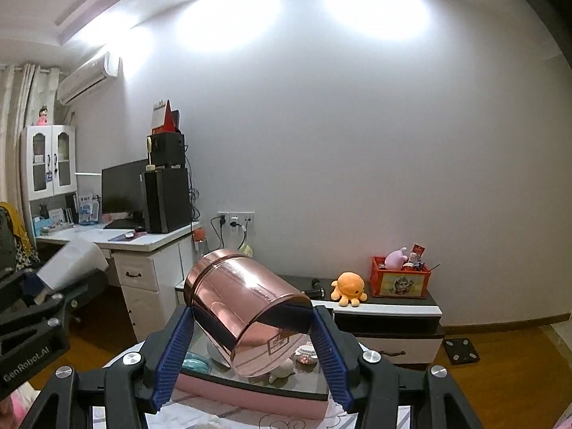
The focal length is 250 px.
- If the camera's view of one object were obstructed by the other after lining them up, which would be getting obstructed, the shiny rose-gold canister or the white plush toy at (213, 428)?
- the white plush toy
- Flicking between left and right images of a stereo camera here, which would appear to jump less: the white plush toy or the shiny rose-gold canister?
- the white plush toy
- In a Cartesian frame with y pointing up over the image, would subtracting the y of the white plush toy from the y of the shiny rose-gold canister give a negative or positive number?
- positive
